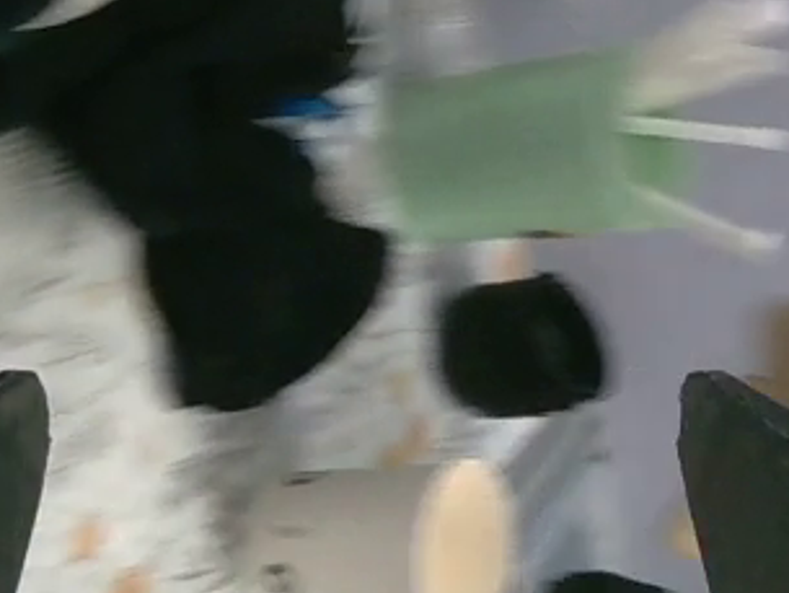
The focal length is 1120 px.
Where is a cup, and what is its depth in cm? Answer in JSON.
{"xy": [381, 545], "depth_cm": 49.2}
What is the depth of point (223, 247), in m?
0.50
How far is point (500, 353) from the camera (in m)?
0.71
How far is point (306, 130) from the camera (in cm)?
54.7
